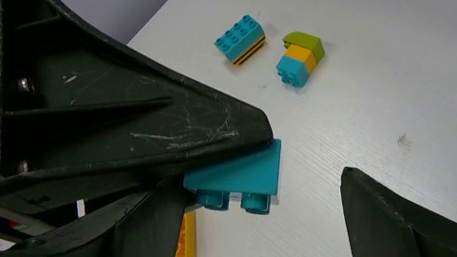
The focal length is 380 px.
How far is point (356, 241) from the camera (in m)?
0.125
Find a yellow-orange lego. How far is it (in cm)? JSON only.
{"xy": [185, 255], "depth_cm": 40.6}
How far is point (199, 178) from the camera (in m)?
0.124
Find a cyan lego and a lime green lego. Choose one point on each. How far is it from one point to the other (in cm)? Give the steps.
Cyan lego: pixel (251, 174), depth ≈ 12.4 cm
Lime green lego: pixel (301, 39), depth ≈ 47.6 cm
Offset in the image plane ≈ 13.5 cm
Depth offset = 47.6 - 12.4 = 35.2 cm
Straight-line distance = sqrt(offset in the image plane^2 + depth offset^2) = sqrt(13.5^2 + 35.2^2) = 37.7 cm
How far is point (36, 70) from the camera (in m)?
0.128
